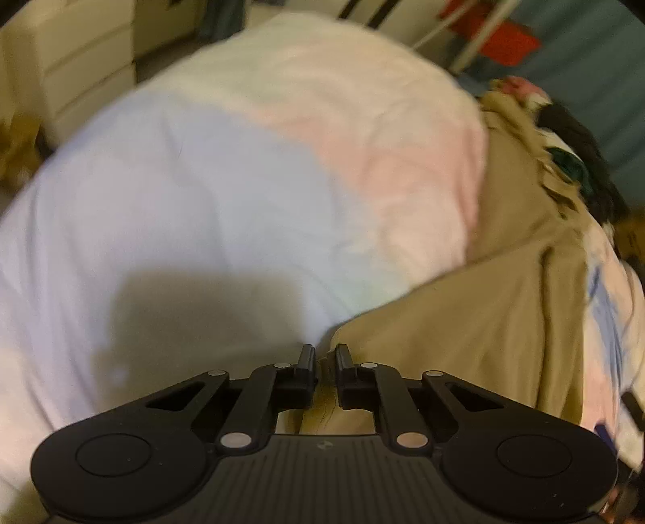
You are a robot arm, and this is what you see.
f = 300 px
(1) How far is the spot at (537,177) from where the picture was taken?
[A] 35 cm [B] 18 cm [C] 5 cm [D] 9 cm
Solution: A
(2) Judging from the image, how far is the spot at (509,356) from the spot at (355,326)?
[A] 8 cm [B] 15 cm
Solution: B
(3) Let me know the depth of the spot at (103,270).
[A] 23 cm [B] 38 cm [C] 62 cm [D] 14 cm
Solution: D
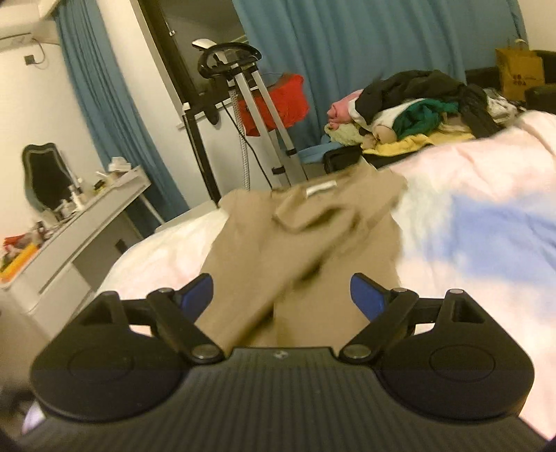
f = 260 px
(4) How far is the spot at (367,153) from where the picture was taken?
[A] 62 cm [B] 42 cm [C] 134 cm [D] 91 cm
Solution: D
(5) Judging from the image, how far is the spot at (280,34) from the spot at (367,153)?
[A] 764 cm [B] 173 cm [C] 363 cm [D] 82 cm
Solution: D
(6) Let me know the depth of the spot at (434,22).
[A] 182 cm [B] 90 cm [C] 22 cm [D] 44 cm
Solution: B
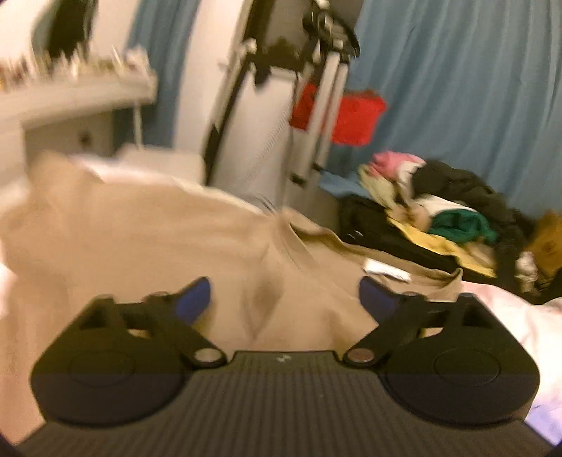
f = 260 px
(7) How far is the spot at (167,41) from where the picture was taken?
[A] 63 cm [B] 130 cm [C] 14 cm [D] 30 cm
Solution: B
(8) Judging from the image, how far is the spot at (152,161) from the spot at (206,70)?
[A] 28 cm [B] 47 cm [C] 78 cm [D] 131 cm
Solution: C
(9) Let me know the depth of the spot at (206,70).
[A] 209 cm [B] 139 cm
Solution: B
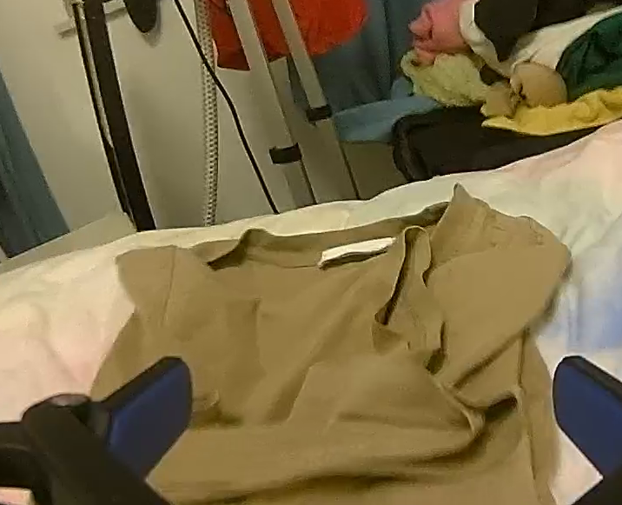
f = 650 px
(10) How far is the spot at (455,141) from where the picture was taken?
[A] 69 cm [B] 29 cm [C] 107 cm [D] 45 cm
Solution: C
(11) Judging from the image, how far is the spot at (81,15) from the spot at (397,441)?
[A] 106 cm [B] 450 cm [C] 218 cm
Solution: A
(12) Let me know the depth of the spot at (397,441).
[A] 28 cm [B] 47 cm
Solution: A
